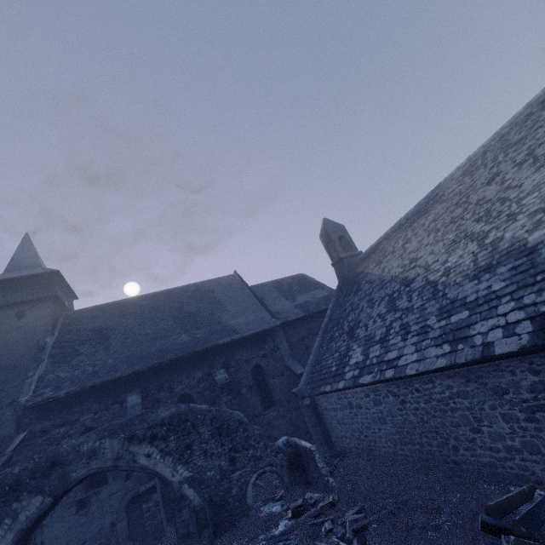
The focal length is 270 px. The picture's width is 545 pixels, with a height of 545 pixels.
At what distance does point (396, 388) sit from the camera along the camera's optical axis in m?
8.66

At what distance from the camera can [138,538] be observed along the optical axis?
1143 centimetres

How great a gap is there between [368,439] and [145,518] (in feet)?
30.8

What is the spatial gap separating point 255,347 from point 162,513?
8497 mm

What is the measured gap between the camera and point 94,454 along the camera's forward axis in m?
9.16

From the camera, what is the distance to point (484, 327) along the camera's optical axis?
629cm

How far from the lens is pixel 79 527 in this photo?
11.2 m

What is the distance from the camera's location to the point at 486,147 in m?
10.5

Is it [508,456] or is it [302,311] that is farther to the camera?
[302,311]

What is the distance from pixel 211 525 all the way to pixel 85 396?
8.64 m

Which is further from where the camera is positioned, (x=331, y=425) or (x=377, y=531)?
(x=331, y=425)

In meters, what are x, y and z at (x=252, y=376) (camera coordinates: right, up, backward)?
(-1.20, -6.26, -16.34)

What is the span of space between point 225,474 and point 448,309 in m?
9.30

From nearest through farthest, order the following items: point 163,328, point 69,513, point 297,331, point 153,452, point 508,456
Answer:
1. point 508,456
2. point 153,452
3. point 69,513
4. point 163,328
5. point 297,331

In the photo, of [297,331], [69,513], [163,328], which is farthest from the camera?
[297,331]

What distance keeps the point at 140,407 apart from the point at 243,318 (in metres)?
7.64

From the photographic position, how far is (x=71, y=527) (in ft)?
36.7

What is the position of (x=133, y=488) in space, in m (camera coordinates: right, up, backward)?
(-6.27, -9.72, -12.27)

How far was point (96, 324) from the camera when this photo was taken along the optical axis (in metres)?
17.5

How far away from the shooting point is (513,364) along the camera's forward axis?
5.63 meters

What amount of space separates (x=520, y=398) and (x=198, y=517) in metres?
9.72

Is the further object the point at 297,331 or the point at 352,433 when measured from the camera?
the point at 297,331

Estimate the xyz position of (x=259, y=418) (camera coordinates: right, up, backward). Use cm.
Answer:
(-73, -808, -1507)
